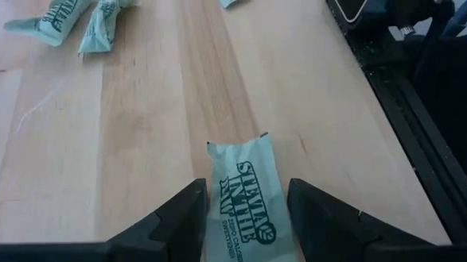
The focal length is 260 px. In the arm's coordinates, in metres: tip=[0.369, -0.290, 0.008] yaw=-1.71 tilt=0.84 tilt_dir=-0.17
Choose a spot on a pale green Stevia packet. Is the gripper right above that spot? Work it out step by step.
Pale green Stevia packet: pixel (243, 210)
Going straight down, the gripper lands at: (249, 190)
Gap right in the picture ≈ -0.003 m
Gap up in the picture ≈ -0.012 m
Picture right, in the arm's axes = (cos(yaw), sin(yaw)) = (cos(-1.71), sin(-1.71)) = (-0.139, -0.990)
Picture up, in the arm's axes = (-sin(yaw), cos(yaw)) = (0.990, -0.139)
Move = gap right * picture right + gap up * picture up = -0.003 * (-0.139, -0.990) + (-0.012) * (0.990, -0.139) = (-0.011, 0.005) m
New position = tip + move = (0.369, -0.290) + (-0.011, 0.005) = (0.358, -0.285) m
Length of the move = sqrt((-0.011)^2 + 0.005^2) = 0.012 m
Lined up (within 0.02 m)? 0.012 < 0.02, so yes
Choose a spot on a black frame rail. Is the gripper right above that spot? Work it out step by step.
Black frame rail: pixel (414, 119)
Going straight down, the gripper lands at: (249, 190)
Gap right in the picture ≈ 0.074 m
Gap up in the picture ≈ 0.029 m
Picture right, in the arm's axes = (cos(yaw), sin(yaw)) = (cos(-1.71), sin(-1.71)) = (-0.139, -0.990)
Picture up, in the arm's axes = (-sin(yaw), cos(yaw)) = (0.990, -0.139)
Move = gap right * picture right + gap up * picture up = 0.074 * (-0.139, -0.990) + 0.029 * (0.990, -0.139) = (0.018, -0.077) m
New position = tip + move = (0.369, -0.290) + (0.018, -0.077) = (0.387, -0.367) m
Length of the move = sqrt(0.018^2 + (-0.077)^2) = 0.079 m
Lined up (within 0.02 m)? 0.079 >= 0.02, so no
